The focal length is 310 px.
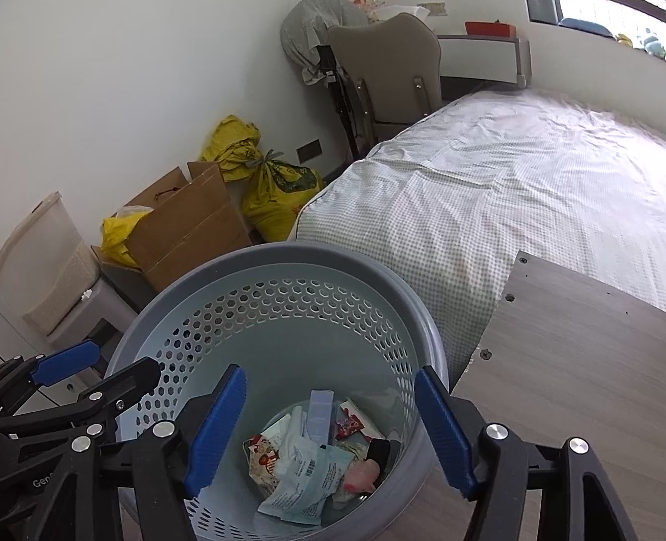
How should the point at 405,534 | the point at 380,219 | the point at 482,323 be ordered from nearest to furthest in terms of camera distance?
the point at 405,534, the point at 482,323, the point at 380,219

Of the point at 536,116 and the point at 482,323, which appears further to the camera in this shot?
the point at 536,116

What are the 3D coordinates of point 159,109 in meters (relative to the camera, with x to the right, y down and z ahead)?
(-0.667, -0.639, 0.928)

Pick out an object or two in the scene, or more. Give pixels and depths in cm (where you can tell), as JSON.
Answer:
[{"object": "packet", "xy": [303, 481], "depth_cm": 26.7}, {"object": "visible worktop", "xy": [604, 382]}, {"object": "pig toy", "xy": [362, 476], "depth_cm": 27.7}]

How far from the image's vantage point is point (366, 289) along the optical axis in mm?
250

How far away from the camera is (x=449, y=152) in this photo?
0.617m

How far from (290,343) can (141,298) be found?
1.053m

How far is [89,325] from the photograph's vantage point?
67.4 centimetres

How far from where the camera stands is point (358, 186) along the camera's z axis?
589 millimetres

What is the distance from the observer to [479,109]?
0.836 metres

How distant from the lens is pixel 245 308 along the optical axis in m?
0.313

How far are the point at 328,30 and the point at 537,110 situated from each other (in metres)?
0.842

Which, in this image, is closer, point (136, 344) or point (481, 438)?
point (481, 438)

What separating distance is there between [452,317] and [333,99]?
4.227 feet

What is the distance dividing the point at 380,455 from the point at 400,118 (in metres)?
1.230

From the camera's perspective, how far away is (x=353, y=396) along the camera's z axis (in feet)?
1.238

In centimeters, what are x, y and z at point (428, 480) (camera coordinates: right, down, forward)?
(5.4, 11.5, 13.5)

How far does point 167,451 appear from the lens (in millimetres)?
62
